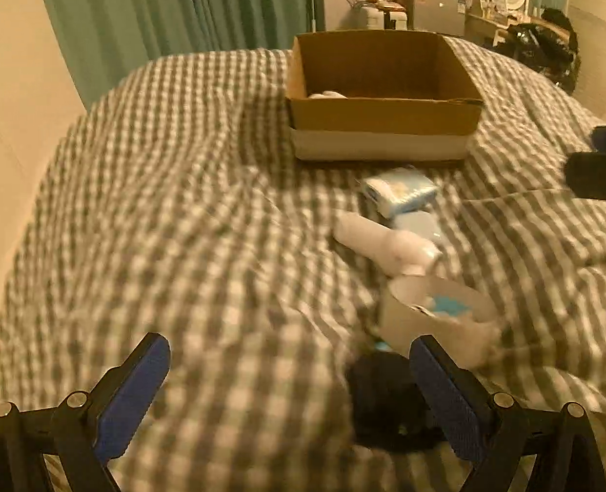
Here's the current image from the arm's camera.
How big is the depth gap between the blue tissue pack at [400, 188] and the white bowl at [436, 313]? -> ~124 mm
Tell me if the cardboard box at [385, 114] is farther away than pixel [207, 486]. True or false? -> True
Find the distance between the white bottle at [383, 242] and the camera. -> ~244 mm
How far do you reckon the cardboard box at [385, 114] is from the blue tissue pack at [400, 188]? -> ~79 mm
